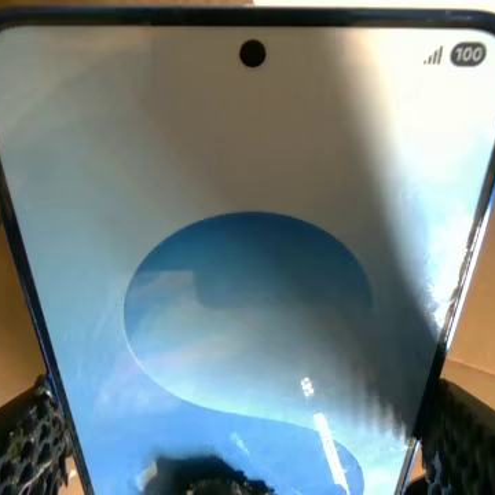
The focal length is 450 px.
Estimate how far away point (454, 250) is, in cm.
7.4
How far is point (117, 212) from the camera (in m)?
0.072
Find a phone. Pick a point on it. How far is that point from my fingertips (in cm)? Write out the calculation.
Where the fingertips would meet: at (246, 406), depth: about 9.5 cm
Phone: at (245, 153), depth: about 6.8 cm
Forward = object depth - fingertip depth = 6.8 - 9.5 = -2.7 cm
Right of the fingertips: about 0.0 cm
Down from the fingertips: about -4.8 cm
Straight-line distance = sqrt(forward^2 + right^2 + down^2) = sqrt((-2.7)^2 + 0.0^2 + (-4.8)^2) = 5.5 cm
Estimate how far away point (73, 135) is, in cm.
6.6
